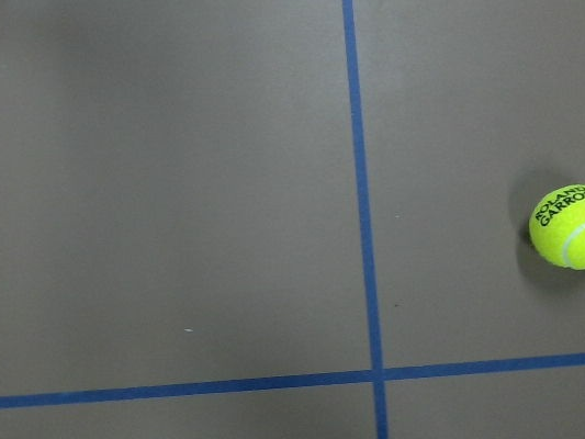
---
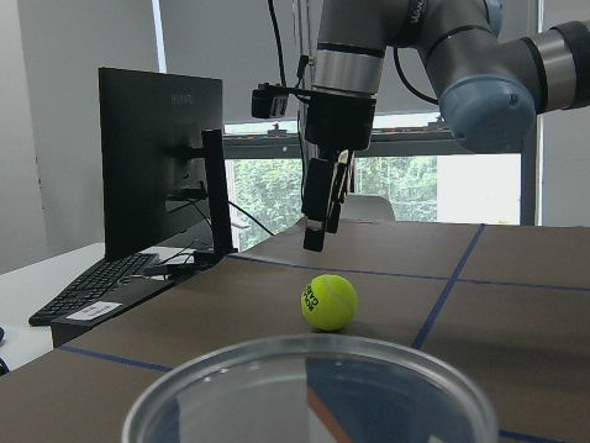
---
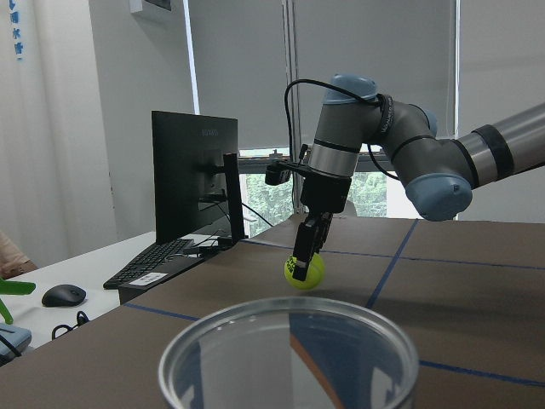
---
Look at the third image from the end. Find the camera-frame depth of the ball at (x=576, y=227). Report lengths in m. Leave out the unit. 0.398
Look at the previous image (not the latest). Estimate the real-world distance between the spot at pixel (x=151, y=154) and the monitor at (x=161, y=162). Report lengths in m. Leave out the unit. 0.039
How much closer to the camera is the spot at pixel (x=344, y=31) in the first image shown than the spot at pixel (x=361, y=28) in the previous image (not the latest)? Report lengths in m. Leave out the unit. 0.092
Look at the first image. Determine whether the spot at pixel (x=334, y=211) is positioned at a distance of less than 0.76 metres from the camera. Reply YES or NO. YES
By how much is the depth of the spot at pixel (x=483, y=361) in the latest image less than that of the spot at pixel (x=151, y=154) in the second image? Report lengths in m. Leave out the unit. 0.556
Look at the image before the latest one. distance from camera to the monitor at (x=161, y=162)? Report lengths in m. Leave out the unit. 1.059
